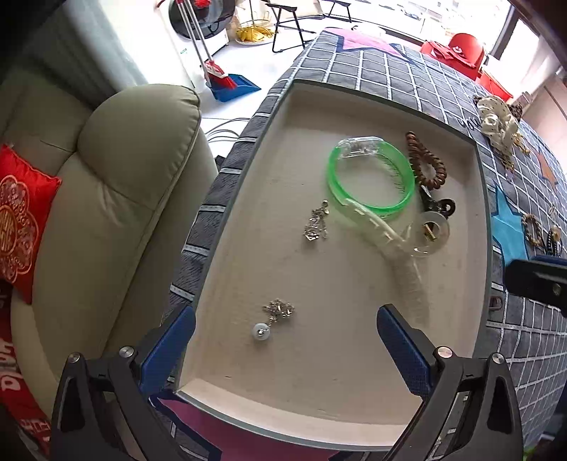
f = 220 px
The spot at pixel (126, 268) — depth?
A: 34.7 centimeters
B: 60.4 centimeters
A

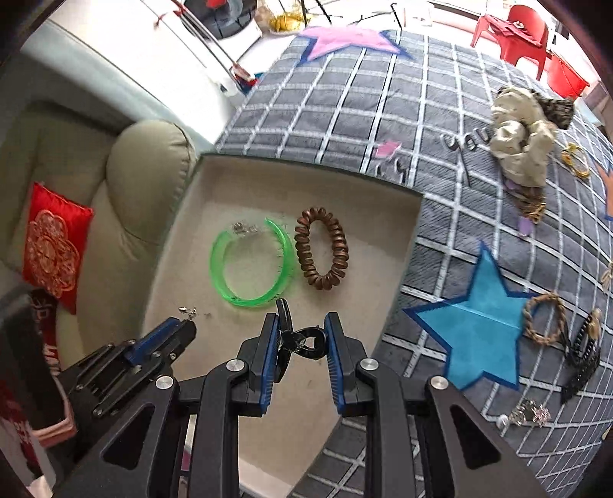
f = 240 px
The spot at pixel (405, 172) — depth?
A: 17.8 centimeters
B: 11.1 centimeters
A

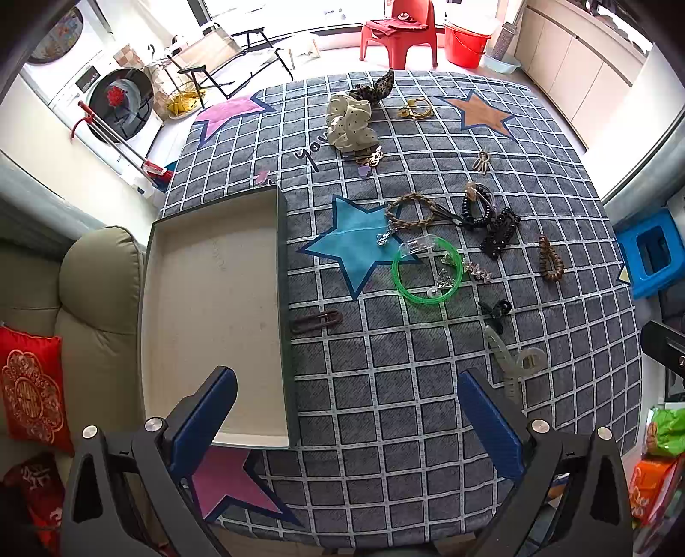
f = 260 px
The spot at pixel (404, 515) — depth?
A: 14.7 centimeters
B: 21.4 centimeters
B

